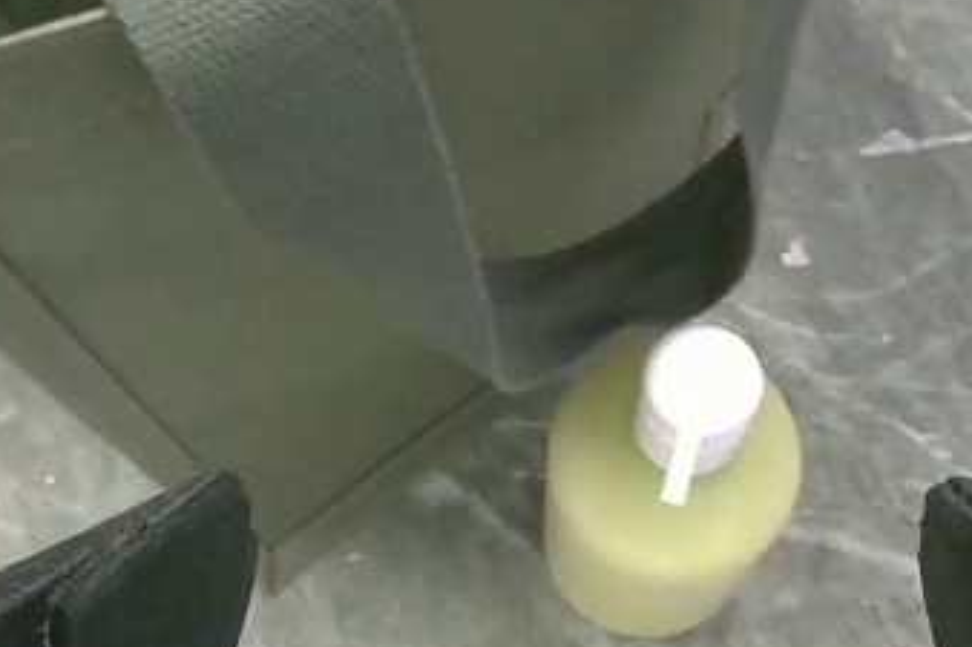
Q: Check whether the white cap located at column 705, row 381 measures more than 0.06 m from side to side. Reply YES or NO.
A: NO
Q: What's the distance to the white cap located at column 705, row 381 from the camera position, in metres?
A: 0.288 m
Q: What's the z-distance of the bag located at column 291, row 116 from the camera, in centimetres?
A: 18.7 cm
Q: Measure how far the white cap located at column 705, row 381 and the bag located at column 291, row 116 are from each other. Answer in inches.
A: 5.3 in
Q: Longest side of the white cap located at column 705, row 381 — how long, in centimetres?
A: 4.1 cm
